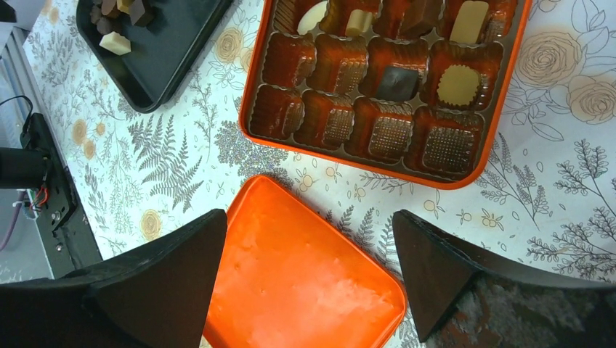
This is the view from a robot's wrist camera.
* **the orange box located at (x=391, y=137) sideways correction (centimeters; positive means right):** 6.4
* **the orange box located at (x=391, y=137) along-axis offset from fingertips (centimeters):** 10.1
